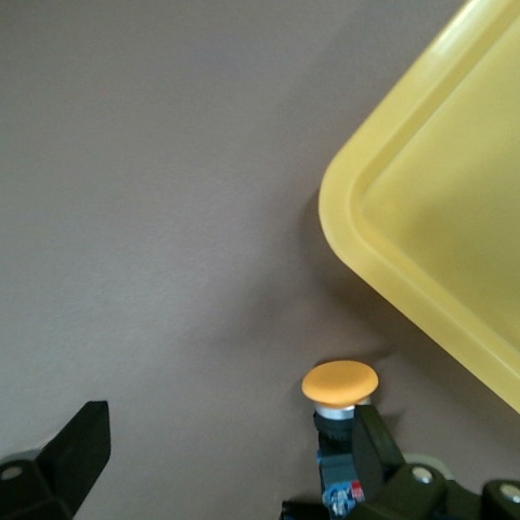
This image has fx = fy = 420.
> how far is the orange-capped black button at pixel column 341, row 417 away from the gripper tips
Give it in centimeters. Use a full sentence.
The straight-line distance between the gripper tips and the orange-capped black button at pixel column 341, row 417 is 7.4 cm.
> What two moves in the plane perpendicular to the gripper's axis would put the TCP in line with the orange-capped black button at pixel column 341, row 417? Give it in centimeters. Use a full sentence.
Aligning the claw with the orange-capped black button at pixel column 341, row 417 in the gripper's frame takes 5.1 cm right and 2.6 cm down.
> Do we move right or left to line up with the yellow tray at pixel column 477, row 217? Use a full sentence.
Measured against the claw, the yellow tray at pixel column 477, row 217 lies right.
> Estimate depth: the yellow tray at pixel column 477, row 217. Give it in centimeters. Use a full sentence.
The yellow tray at pixel column 477, row 217 sits 22.0 cm from the camera.
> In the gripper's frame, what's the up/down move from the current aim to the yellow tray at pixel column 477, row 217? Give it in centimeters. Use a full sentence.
The tool-frame vertical offset from the gripper line to the yellow tray at pixel column 477, row 217 comes out to 7.6 cm up.
